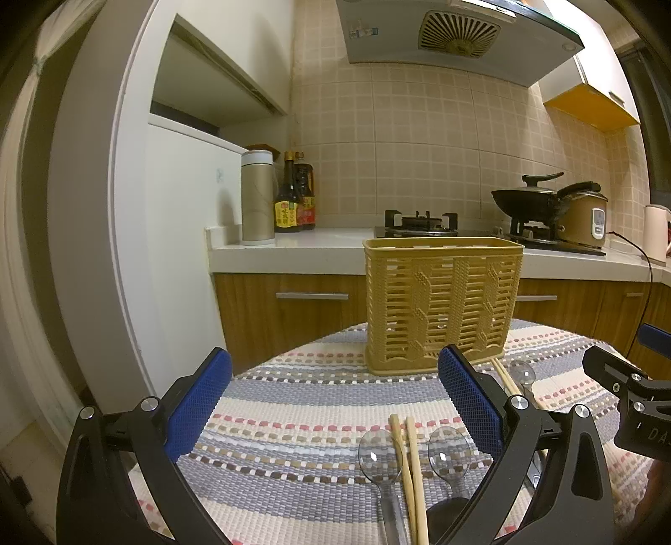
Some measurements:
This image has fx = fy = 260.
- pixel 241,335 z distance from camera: 55.3 cm.
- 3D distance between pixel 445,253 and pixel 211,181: 49.4 cm.
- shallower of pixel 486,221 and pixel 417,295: Pixel 417,295.
